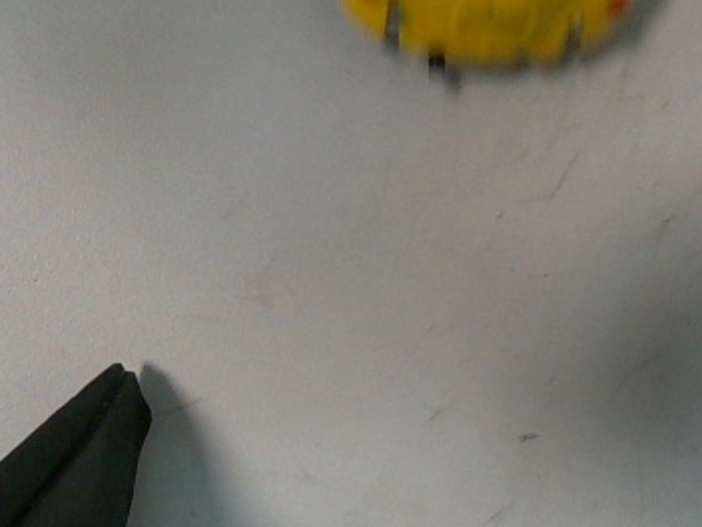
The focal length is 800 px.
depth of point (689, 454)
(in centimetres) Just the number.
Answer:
11.7
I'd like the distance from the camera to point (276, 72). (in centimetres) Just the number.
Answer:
10.5
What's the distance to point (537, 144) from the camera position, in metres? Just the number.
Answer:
0.111
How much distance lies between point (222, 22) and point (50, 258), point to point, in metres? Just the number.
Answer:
0.038
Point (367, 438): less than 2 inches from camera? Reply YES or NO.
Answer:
NO
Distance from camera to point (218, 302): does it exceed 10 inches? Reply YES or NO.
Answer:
NO
